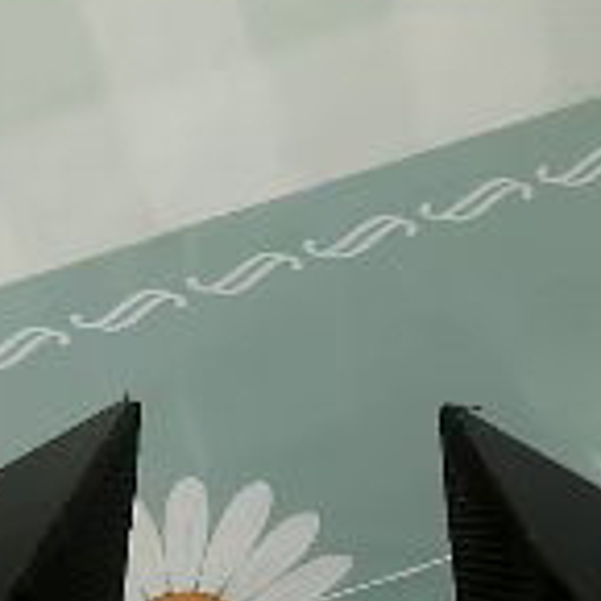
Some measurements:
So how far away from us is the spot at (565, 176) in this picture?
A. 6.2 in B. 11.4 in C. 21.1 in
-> B. 11.4 in
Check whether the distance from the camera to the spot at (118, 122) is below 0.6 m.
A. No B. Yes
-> B. Yes
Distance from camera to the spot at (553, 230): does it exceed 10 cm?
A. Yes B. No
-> A. Yes
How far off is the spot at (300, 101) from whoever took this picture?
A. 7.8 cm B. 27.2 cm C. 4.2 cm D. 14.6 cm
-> B. 27.2 cm
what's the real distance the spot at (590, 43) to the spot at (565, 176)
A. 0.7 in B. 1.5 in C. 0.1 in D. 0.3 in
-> B. 1.5 in
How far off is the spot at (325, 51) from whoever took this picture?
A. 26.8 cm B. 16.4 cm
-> A. 26.8 cm
